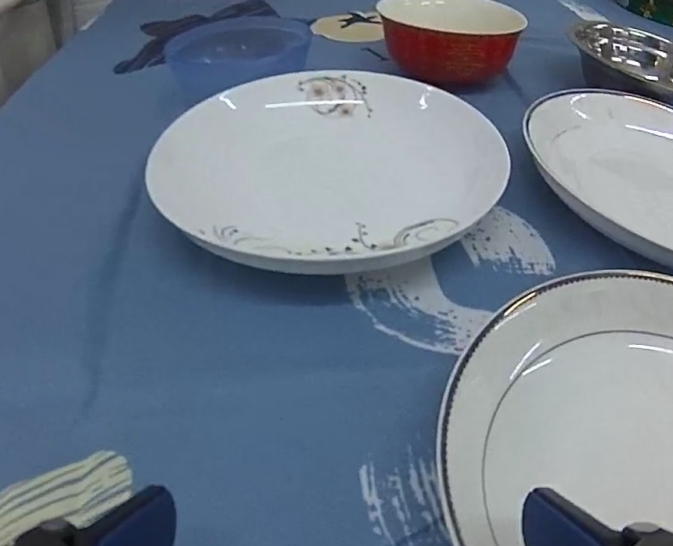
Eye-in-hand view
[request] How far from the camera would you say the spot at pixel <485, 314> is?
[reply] 24.3 cm
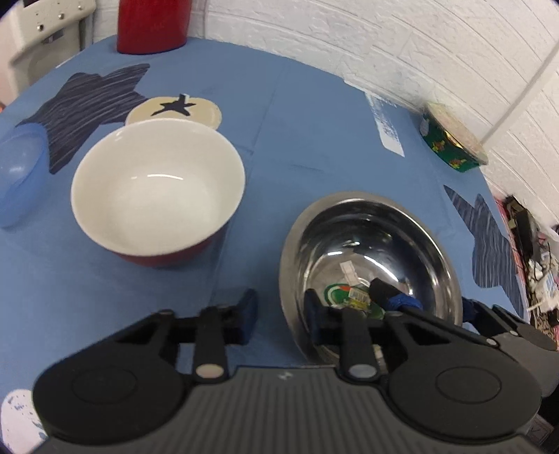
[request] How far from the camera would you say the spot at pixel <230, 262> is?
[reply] 17.9 cm
